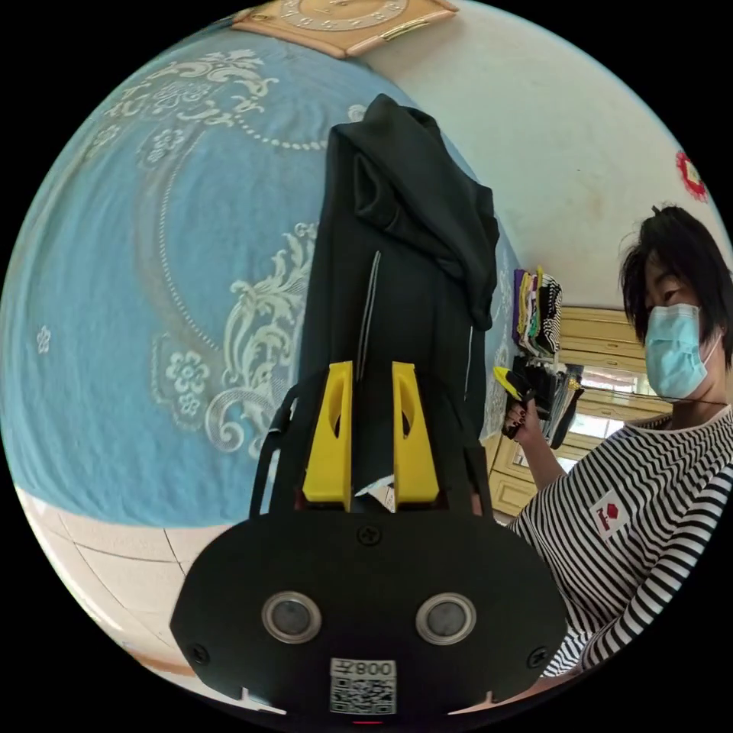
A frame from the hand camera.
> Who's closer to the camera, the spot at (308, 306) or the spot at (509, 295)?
The spot at (308, 306).
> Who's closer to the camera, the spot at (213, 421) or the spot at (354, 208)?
The spot at (213, 421).
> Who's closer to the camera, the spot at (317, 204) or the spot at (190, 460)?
The spot at (190, 460).
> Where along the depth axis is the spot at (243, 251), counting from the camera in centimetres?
18.2 cm.
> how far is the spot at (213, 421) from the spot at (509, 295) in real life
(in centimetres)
120.9 cm.
